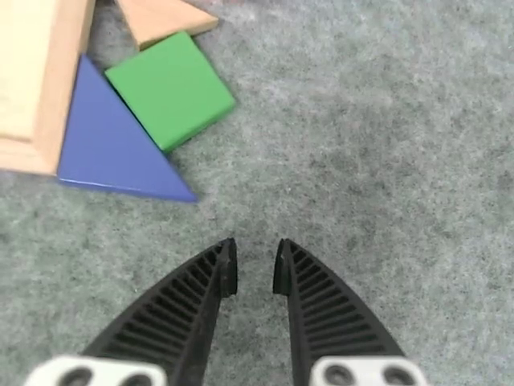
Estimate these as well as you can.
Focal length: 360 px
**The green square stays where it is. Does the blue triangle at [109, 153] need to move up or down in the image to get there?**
Up

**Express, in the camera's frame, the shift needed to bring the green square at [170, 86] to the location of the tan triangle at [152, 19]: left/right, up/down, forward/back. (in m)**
Left 0.008 meters / up 0.027 meters / forward 0.003 meters

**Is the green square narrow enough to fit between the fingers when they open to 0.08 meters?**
Yep

